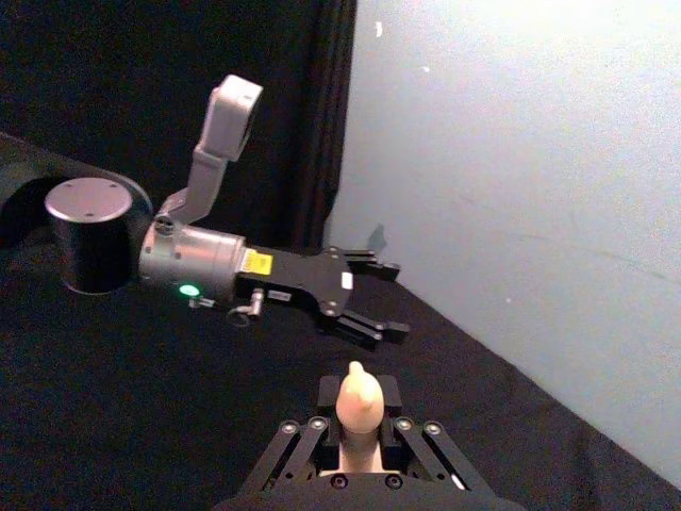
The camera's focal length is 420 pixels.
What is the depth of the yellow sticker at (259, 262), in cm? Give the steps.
Real span ≈ 2.3 cm
Endpoints: (244, 259), (271, 265)
Apparent span = √((271 - 244)² + (265 - 259)²) = 28 px
Depth = focal length × real span / apparent span = 420 × 2.3 / 28 = 34.5 cm
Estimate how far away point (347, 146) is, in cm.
95.7
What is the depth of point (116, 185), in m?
0.340
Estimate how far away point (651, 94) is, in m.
0.404
